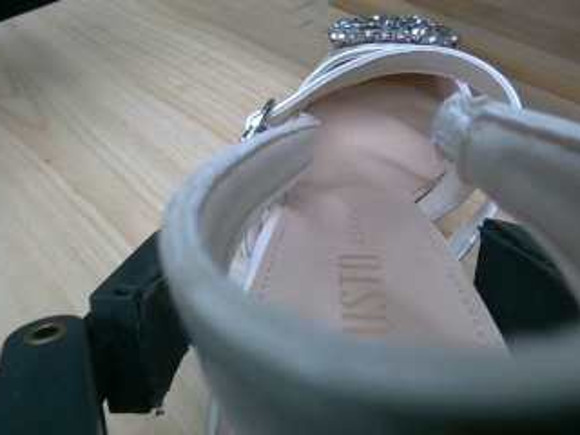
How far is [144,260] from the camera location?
7.6 centimetres

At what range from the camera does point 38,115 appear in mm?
219

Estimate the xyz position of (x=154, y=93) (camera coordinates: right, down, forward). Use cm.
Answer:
(-7.6, -7.0, 22.6)

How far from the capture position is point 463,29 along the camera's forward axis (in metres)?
0.233

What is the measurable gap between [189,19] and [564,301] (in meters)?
0.287

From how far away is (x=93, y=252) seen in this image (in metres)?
0.160

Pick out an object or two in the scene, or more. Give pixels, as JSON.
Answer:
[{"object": "heel cup", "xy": [231, 191]}]

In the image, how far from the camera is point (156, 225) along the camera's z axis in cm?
16.6

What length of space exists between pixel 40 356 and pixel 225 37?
0.243 metres

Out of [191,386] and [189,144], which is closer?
[191,386]

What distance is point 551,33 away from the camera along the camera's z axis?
234 millimetres

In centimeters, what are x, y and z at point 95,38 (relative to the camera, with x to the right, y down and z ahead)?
(-13.1, -12.0, 26.8)

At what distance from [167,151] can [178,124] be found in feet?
0.068

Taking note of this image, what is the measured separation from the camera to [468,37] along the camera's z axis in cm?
22.7

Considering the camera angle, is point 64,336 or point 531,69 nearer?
point 64,336

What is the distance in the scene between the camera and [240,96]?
0.219 m

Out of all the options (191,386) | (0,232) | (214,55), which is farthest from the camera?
(214,55)

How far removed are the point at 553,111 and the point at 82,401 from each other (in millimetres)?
232
